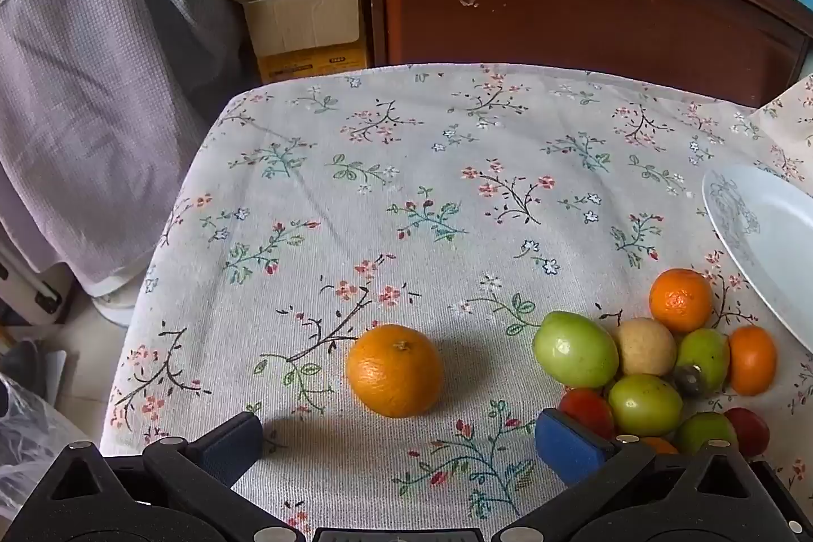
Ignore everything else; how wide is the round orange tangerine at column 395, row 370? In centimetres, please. About 3.4 centimetres across.
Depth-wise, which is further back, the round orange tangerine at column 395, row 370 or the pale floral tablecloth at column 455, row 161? Probably the pale floral tablecloth.
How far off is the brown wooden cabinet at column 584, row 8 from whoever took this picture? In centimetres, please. Depth: 24.8 centimetres.
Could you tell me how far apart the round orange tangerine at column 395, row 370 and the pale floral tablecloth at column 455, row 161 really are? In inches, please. About 6.2 inches.
